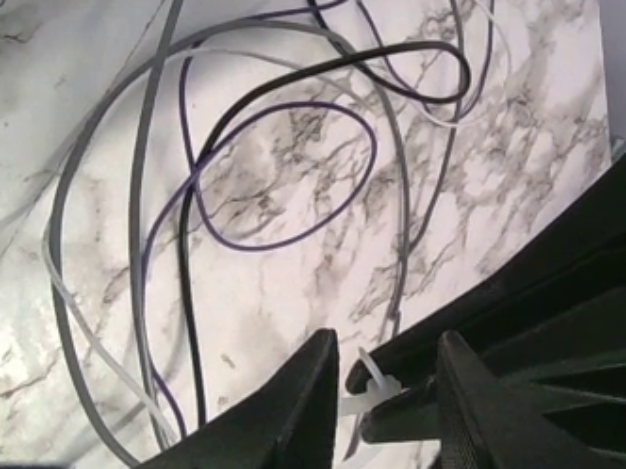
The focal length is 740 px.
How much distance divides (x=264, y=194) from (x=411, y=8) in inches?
4.87

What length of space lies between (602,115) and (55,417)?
1.535 feet

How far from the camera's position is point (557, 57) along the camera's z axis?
47.2 cm

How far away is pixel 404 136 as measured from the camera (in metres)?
0.342

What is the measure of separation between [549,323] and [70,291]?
13.7 cm

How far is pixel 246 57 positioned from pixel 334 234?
0.280ft

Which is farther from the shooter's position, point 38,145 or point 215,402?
point 215,402

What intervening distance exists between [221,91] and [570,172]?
338 millimetres

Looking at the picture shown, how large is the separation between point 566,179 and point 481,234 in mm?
131

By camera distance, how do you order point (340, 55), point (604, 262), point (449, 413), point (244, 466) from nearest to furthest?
point (244, 466) < point (449, 413) < point (604, 262) < point (340, 55)

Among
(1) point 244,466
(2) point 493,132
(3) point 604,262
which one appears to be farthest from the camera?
(2) point 493,132

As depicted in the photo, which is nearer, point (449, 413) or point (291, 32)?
point (449, 413)

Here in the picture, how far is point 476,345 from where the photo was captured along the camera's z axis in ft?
0.519

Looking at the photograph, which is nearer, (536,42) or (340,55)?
(340,55)

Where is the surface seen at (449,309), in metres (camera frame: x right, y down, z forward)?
(0.031, 0.017, 0.162)

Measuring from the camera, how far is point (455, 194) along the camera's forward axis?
387 millimetres

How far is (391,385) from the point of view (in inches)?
6.47

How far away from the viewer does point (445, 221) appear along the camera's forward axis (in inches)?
14.99

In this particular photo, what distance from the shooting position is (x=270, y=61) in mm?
270

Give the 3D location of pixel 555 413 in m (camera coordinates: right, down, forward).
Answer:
(0.059, 0.043, 0.173)

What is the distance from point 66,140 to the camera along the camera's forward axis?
0.212m

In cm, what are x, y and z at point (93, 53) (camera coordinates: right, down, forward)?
(-6.1, -5.1, 21.6)

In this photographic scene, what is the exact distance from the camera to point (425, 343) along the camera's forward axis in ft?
0.529
